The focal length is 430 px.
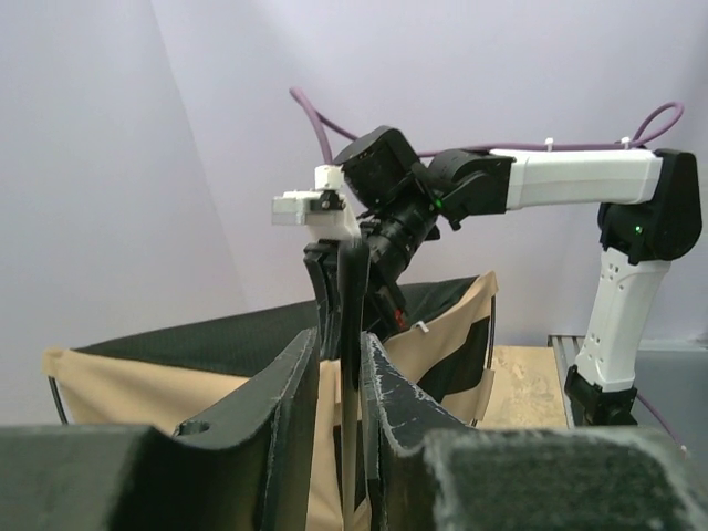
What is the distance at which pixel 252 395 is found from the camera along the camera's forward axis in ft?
0.290

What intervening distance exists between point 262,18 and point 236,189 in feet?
1.178

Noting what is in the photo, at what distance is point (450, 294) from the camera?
541 millimetres

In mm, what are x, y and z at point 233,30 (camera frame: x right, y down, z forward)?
(-246, -462, 828)

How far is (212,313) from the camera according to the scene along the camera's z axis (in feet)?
3.300

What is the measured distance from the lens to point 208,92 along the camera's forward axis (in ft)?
2.946

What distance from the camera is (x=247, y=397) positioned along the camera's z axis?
0.088m

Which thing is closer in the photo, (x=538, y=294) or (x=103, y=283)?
(x=103, y=283)

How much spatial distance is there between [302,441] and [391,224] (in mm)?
333

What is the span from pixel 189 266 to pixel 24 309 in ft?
1.149

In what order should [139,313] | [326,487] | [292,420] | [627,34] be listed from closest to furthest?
1. [292,420]
2. [326,487]
3. [627,34]
4. [139,313]

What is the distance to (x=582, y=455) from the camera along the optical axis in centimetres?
3.1

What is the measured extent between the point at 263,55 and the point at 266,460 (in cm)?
91.2

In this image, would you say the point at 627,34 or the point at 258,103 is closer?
the point at 627,34

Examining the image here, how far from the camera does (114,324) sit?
75.3 centimetres

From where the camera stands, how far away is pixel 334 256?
1.210 ft

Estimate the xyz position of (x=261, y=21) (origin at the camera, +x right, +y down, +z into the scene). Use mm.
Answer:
(-188, -467, 807)

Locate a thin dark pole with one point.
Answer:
(352, 310)
